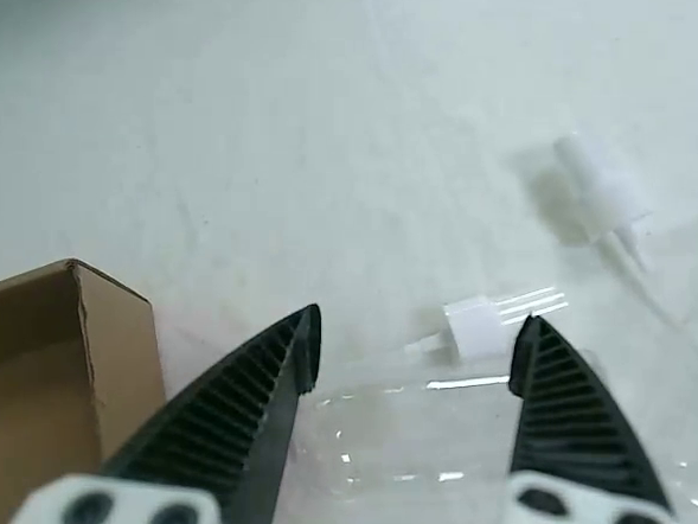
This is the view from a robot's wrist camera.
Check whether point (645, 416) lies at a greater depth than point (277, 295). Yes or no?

No.

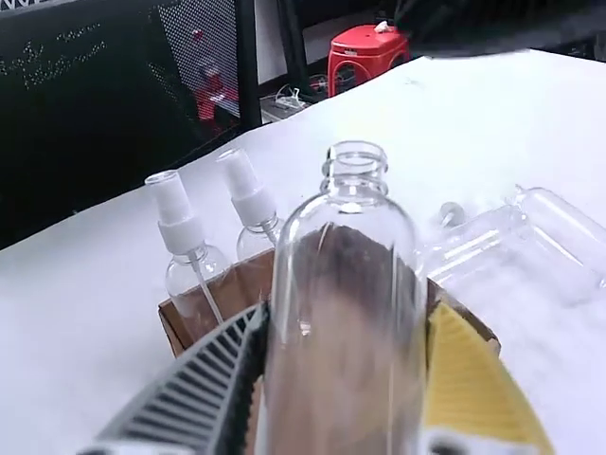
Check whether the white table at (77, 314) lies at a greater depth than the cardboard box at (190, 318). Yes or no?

Yes.

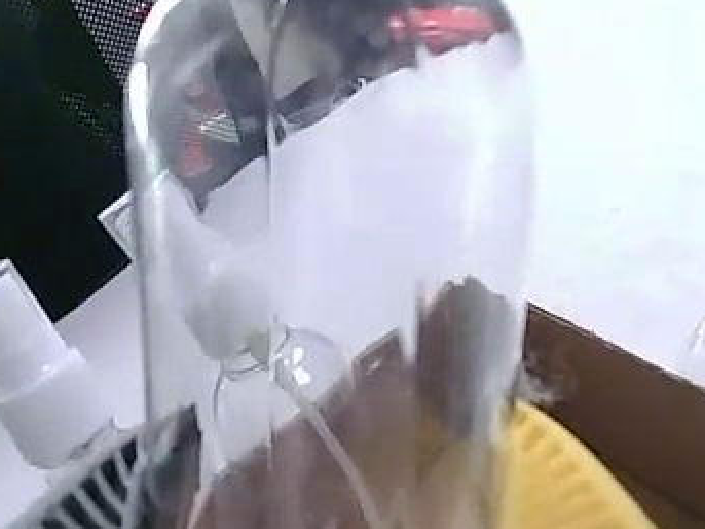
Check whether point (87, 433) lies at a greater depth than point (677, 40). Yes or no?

No.

